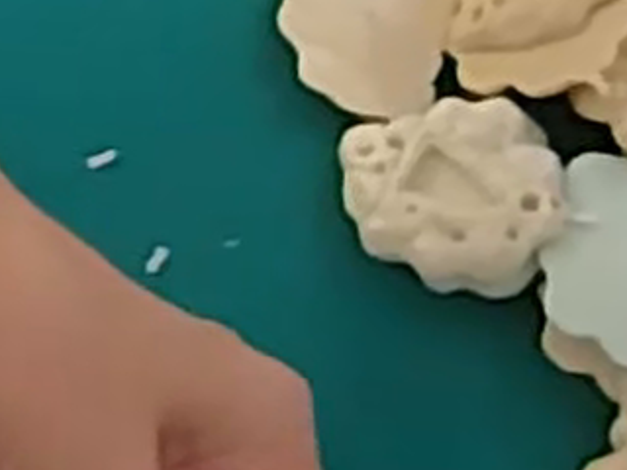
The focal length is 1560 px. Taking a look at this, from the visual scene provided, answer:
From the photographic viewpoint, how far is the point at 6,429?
0.31 meters

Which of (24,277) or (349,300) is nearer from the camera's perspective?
(24,277)

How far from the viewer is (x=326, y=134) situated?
0.49m

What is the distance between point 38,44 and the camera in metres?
0.49

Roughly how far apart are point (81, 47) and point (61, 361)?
0.21m

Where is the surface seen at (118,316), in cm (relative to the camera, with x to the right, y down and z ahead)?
(-3.9, 1.6, 31.3)

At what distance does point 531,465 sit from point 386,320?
2.33 inches

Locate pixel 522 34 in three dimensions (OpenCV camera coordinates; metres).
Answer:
(0.064, -0.062, 0.488)

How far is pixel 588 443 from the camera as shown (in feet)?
1.56

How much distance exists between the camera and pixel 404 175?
476 millimetres

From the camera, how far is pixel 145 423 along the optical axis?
309 millimetres

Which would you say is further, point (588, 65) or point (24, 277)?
point (588, 65)

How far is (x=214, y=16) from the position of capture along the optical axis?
49.7 centimetres

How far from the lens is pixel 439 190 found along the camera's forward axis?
473 mm

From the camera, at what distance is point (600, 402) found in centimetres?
47.9

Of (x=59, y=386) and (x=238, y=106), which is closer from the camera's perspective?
(x=59, y=386)

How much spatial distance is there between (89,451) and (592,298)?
7.95 inches

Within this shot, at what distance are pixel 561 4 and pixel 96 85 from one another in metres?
0.14

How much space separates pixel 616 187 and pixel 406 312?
7.2 cm

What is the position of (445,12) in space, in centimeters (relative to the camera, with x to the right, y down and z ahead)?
(4.2, -7.1, 50.5)

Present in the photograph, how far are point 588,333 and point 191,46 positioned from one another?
15.1 cm
